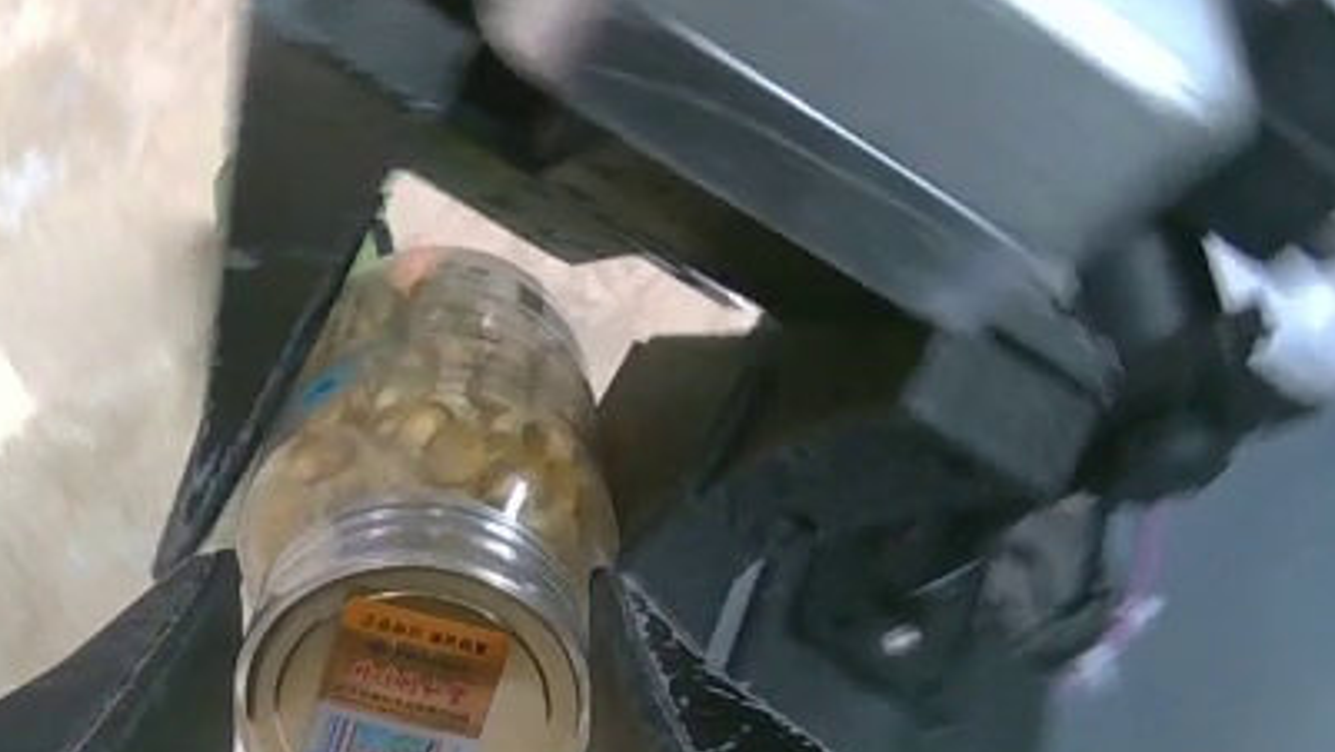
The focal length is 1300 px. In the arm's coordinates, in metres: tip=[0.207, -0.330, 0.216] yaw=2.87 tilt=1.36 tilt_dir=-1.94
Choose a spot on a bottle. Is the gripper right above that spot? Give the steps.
Bottle: pixel (431, 530)
Spot straight below the gripper: (412, 590)
Error right in the image ≈ -0.002 m
Error up in the image ≈ 0.005 m
Image right, in the arm's axes = (cos(yaw), sin(yaw)) = (cos(2.87), sin(2.87)) = (-0.963, 0.268)
Image up, in the arm's axes = (-sin(yaw), cos(yaw)) = (-0.268, -0.963)
Move = error right × image right + error up × image up = -0.002 × (-0.963, 0.268) + 0.005 × (-0.268, -0.963) = (0.001, -0.005) m
Goal = tip + move = (0.207, -0.330) + (0.001, -0.005) = (0.208, -0.335) m
Distance to move = √(0.001² + (-0.005)²) = 0.005 m
Lined up (within 0.02 m)? 0.005 < 0.02, so yes
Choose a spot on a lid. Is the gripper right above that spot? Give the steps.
Lid: pixel (414, 707)
Spot straight below the gripper: (412, 590)
Error right in the image ≈ 0.000 m
Error up in the image ≈ -0.012 m
Image right, in the arm's axes = (cos(yaw), sin(yaw)) = (cos(2.87), sin(2.87)) = (-0.963, 0.268)
Image up, in the arm's axes = (-sin(yaw), cos(yaw)) = (-0.268, -0.963)
Move = error right × image right + error up × image up = 0.000 × (-0.963, 0.268) + (-0.012) × (-0.268, -0.963) = (0.003, 0.012) m
Goal = tip + move = (0.207, -0.330) + (0.003, 0.012) = (0.210, -0.318) m
Distance to move = √(0.003² + 0.012²) = 0.012 m
Lined up (within 0.02 m)? 0.012 < 0.02, so yes
